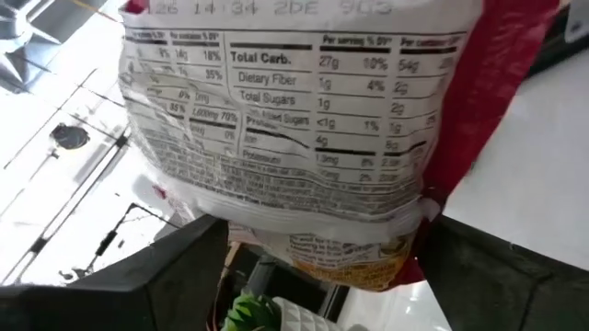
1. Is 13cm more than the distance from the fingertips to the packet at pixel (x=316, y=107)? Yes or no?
Yes
